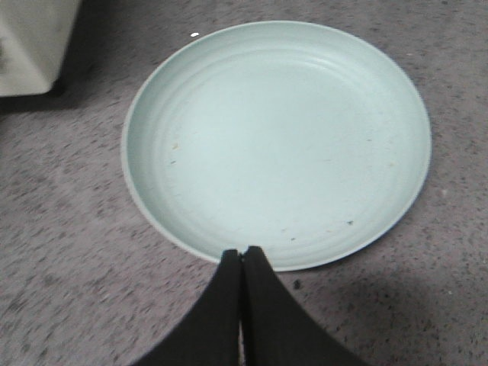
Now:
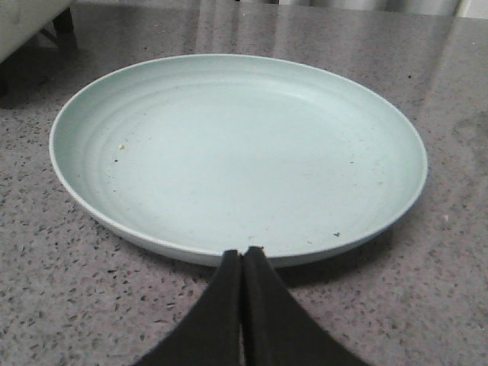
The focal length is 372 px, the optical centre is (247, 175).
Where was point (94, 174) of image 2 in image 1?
[160, 181]
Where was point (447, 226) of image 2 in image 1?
[443, 201]
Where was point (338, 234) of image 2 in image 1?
[351, 222]
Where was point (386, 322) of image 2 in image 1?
[381, 293]
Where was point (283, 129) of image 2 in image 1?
[308, 105]
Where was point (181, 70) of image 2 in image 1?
[209, 49]
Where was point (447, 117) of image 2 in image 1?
[472, 62]
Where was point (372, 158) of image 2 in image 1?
[387, 135]
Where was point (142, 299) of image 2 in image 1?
hidden
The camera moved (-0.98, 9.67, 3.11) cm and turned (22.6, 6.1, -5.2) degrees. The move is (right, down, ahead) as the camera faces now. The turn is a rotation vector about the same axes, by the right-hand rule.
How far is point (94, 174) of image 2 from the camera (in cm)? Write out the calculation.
Match in image 1: (160, 181)
Lens distortion: small
Corrected for the turn = (160, 181) rotated by (-22.6, -6.1, 5.2) degrees = (99, 328)
Parallax in y = 328 − 174 = 154 px
Pixels from centre = 328 − 175 = 153 px
Depth = (focal length × move down − pixels from centre × move ahead) ÷ parallax = (372 × 9.67 − 153 × 3.11) ÷ 154 = (3597.24 − 475.83) ÷ 154 = 3121.41 ÷ 154 = 20.3 cm
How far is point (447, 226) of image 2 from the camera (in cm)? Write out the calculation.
Match in image 1: (443, 201)
Lens distortion: small
Corrected for the turn = (443, 201) rotated by (-22.6, -6.1, 5.2) degrees = (404, 374)
Parallax in y = 374 − 226 = 148 px
Pixels from centre = 374 − 175 = 199 px
Depth = (focal length × move down − pixels from centre × move ahead) ÷ parallax = (372 × 9.67 − 199 × 3.11) ÷ 148 = (3597.24 − 618.89) ÷ 148 = 2978.35 ÷ 148 = 20.1 cm
